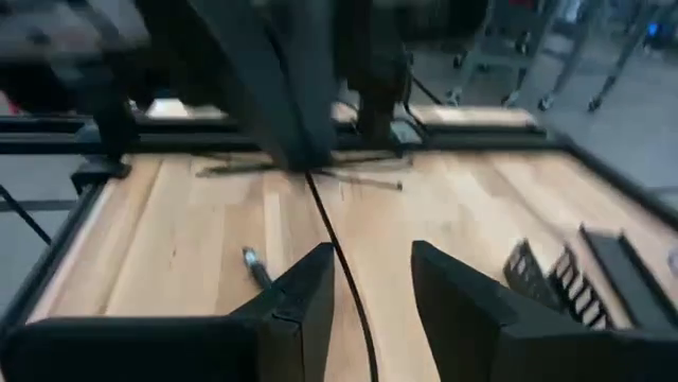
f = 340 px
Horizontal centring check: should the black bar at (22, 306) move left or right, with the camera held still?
right
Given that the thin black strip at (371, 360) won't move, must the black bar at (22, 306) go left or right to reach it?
right
